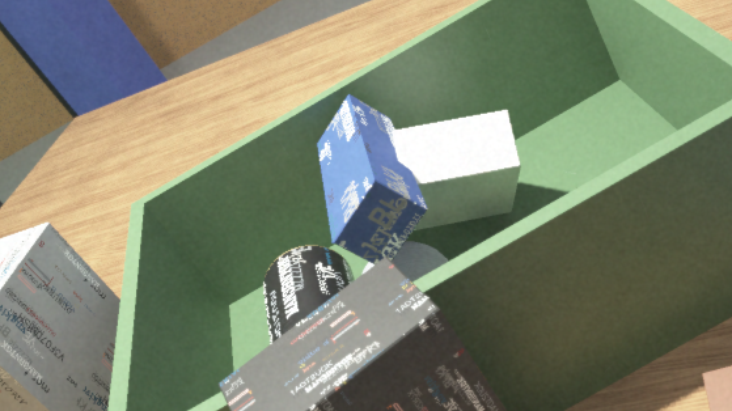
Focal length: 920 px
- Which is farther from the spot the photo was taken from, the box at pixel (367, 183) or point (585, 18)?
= point (585, 18)
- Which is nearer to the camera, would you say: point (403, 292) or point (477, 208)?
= point (403, 292)
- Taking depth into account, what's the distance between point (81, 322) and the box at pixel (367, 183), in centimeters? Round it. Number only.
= 23
